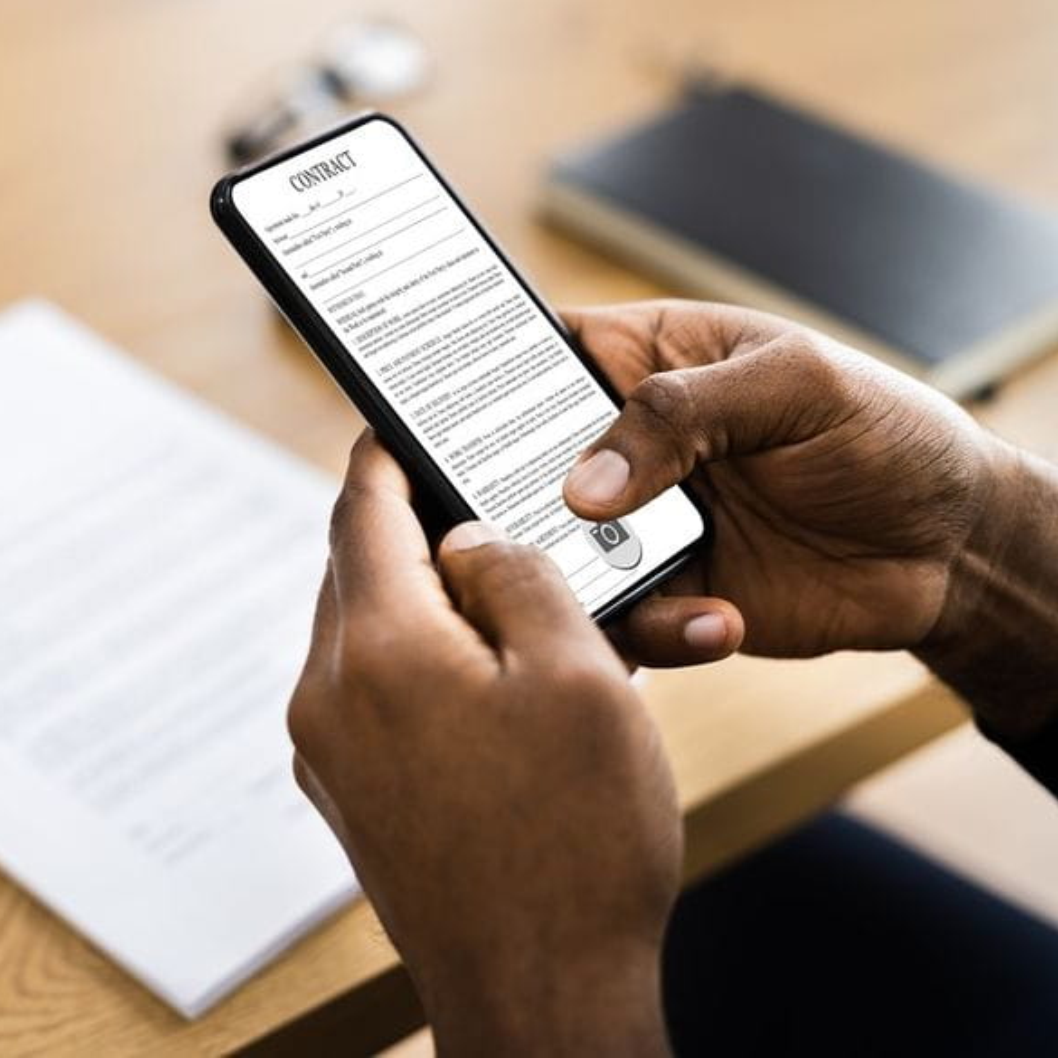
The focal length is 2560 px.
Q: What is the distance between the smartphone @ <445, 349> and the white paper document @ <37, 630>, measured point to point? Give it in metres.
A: About 0.153 metres
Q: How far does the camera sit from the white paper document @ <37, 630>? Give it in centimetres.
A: About 75.1 centimetres
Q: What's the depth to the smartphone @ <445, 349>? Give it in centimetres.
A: About 68.9 centimetres
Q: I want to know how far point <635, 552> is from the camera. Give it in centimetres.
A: About 69.7 centimetres
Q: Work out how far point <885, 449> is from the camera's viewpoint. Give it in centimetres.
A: About 70.7 centimetres
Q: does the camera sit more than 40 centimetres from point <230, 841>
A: Yes
